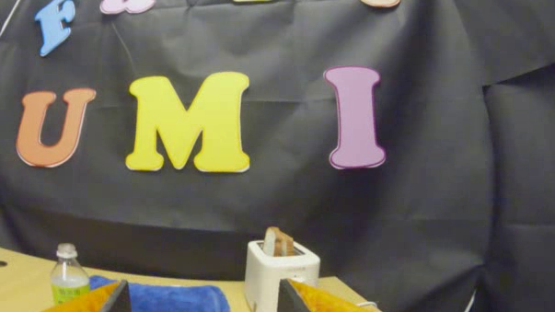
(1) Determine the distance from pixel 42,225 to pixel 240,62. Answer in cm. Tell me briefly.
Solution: Somewhere around 83.3 cm.
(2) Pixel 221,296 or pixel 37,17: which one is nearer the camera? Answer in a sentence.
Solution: It's pixel 221,296.
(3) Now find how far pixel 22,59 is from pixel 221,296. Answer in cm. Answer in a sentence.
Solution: The distance is about 118.4 cm.
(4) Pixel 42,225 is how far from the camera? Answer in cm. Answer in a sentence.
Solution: Pixel 42,225 sits about 70.9 cm away.
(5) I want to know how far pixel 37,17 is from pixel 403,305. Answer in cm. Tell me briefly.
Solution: About 174.9 cm, straight-line.
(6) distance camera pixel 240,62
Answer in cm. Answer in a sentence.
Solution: It's 81.2 cm away.
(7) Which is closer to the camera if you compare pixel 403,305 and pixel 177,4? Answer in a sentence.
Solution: Pixel 403,305 is closer to the camera.
